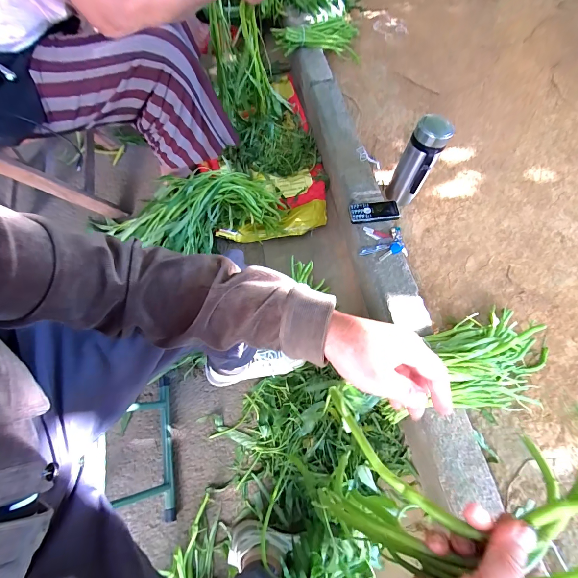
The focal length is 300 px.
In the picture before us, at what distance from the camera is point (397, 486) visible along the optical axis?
25.2 centimetres

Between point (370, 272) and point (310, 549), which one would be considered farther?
point (370, 272)

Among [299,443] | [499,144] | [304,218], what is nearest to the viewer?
[299,443]

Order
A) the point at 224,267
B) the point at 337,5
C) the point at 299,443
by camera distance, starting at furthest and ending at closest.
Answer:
the point at 337,5
the point at 299,443
the point at 224,267

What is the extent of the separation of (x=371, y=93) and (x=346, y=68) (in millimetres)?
187

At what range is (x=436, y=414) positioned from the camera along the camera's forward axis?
598 millimetres

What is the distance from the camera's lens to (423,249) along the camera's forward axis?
845 mm

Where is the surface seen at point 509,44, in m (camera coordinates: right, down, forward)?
(0.934, -1.038, 1.287)

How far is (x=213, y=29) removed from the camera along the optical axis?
80.6cm

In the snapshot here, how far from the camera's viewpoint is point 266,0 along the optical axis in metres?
1.22

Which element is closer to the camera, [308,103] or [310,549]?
[310,549]

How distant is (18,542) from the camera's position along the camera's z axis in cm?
19.5

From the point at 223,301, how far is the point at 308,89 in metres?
1.07

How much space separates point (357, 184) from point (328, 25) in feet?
2.26

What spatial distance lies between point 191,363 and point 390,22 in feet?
5.14

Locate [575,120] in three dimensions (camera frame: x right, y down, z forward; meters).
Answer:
(0.997, -0.588, 1.056)

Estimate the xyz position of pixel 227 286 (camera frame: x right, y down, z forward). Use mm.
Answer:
(-55, -2, 267)

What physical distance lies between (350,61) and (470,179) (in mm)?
682

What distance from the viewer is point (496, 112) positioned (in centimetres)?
107.5

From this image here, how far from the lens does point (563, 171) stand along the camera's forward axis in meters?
0.96

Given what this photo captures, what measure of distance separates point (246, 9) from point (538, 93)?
1133 mm

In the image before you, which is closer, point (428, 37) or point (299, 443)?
point (299, 443)

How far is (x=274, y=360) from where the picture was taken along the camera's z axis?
720mm
